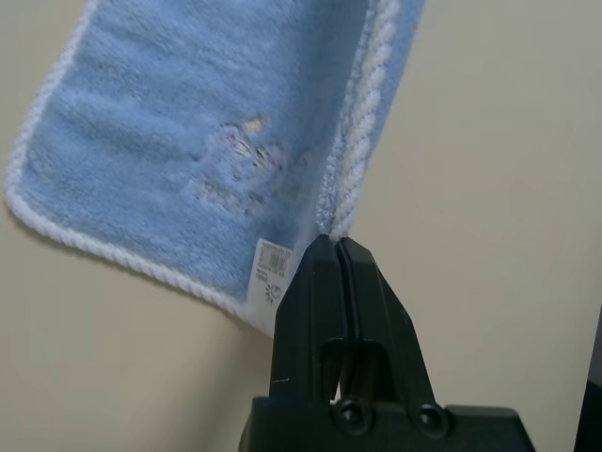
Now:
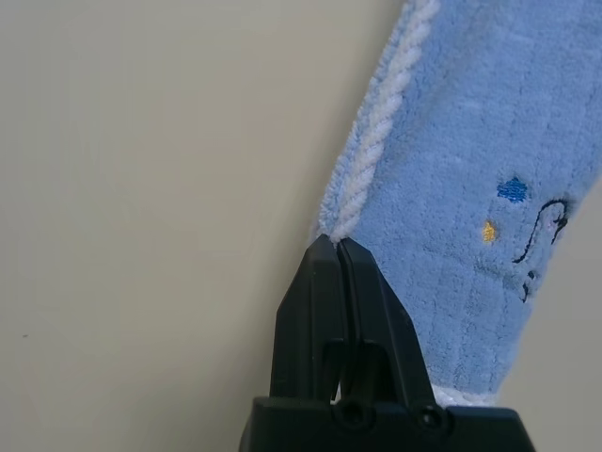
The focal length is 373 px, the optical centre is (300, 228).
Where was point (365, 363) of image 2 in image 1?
on the gripper
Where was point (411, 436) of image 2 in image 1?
on the gripper
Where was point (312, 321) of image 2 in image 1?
on the gripper
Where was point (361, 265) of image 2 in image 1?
on the gripper
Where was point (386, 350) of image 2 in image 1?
on the gripper
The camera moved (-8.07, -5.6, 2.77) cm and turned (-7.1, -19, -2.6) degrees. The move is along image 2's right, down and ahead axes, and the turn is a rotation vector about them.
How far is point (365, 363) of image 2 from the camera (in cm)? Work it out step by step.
In image 1: it moves with the camera, so can't triangulate
Depth by eye ~ 8.3 cm
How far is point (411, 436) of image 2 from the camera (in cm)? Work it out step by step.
In image 1: it moves with the camera, so can't triangulate
Depth by eye ~ 5.9 cm
